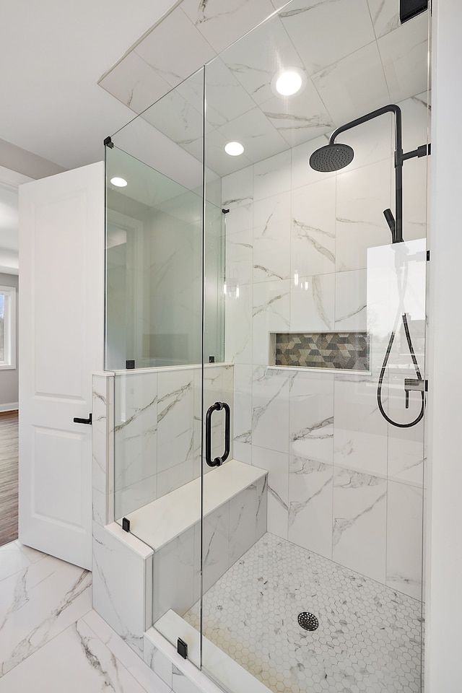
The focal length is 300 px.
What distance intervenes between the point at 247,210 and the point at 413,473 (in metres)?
1.24

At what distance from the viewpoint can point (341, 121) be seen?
1129 mm

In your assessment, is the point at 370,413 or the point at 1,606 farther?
the point at 1,606

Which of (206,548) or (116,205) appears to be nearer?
(206,548)

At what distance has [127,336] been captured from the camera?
1.71 m

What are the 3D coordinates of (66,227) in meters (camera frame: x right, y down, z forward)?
(-0.97, -0.70, 1.79)

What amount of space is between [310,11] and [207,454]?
1698 millimetres

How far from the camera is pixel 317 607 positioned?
112 cm

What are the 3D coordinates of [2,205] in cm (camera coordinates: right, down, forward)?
(-228, -141, 304)

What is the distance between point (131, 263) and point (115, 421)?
88 cm

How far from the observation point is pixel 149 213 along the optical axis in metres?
1.75

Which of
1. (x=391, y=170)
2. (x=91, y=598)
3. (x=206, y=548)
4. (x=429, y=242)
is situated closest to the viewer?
(x=429, y=242)

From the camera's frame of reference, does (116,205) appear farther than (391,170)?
Yes

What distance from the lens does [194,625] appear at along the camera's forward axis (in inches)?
46.7

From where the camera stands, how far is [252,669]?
3.38 feet

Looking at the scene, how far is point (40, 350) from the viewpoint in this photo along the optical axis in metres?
1.88

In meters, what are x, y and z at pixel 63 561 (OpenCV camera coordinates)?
(-1.01, 1.29, 1.83)

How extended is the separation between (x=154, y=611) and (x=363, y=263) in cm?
166

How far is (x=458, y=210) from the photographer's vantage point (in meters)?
0.58

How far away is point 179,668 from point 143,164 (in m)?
2.35

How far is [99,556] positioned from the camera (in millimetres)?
1492

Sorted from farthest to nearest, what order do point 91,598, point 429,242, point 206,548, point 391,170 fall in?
point 91,598
point 206,548
point 391,170
point 429,242

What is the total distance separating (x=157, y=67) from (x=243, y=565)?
7.30ft
